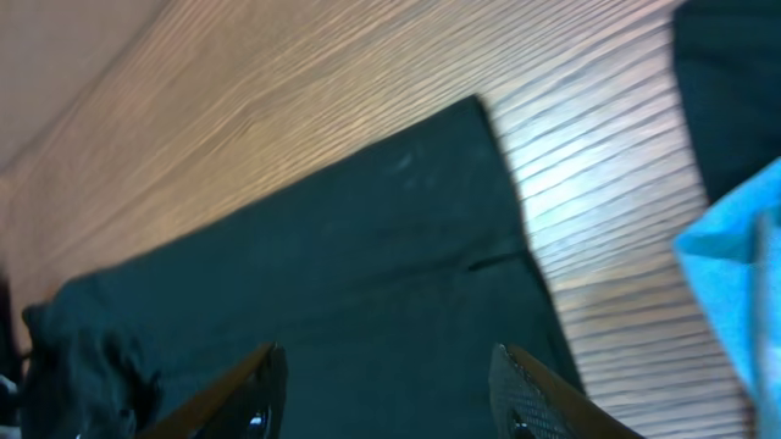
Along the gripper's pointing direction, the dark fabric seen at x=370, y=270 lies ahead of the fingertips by seventeen centimetres.
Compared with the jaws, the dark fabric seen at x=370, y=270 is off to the left.
